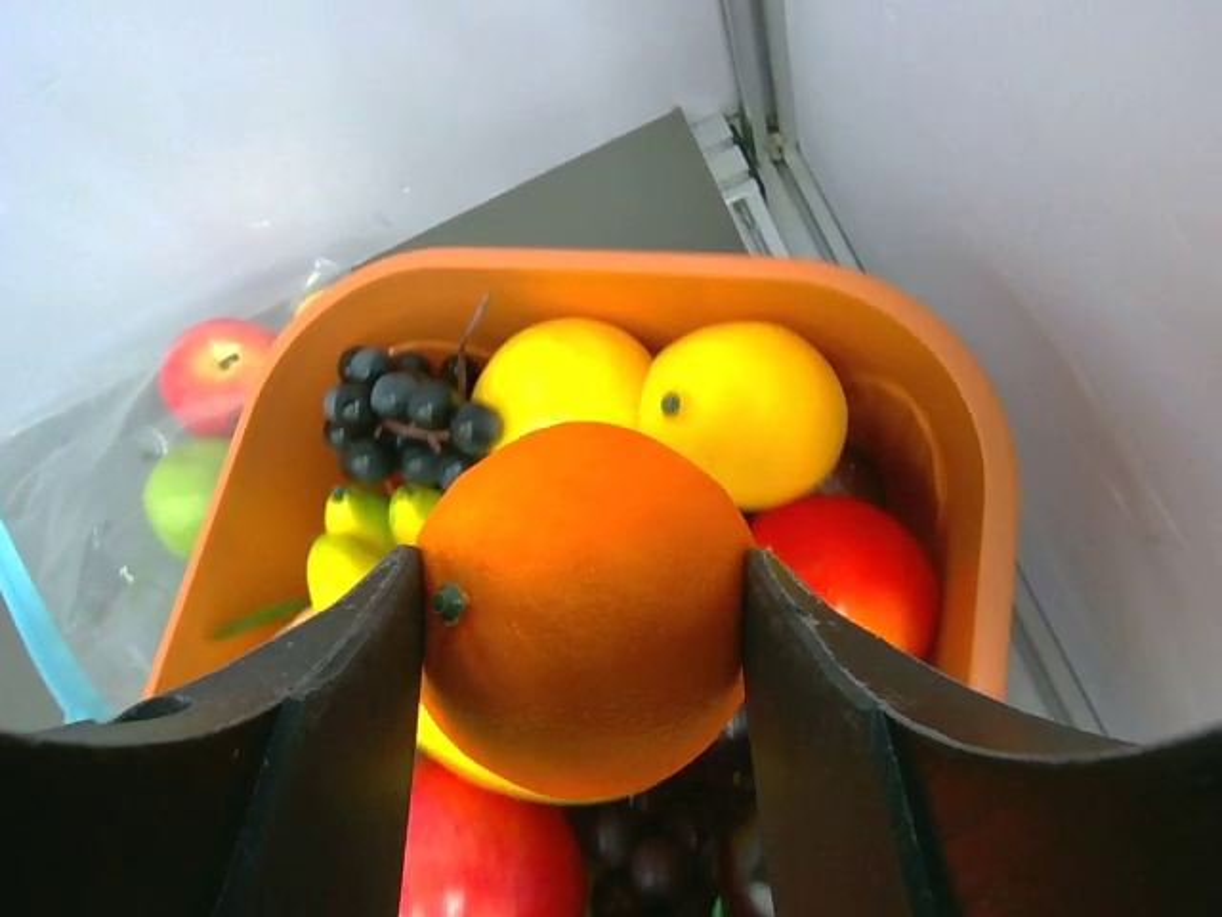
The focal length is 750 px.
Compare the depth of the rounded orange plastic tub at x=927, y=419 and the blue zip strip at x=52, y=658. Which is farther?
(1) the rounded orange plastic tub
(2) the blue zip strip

2

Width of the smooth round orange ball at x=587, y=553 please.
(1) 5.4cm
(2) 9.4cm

1

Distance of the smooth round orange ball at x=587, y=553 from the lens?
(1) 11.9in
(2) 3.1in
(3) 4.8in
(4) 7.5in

3

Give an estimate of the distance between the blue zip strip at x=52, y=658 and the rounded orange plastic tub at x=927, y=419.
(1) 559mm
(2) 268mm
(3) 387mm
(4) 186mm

3

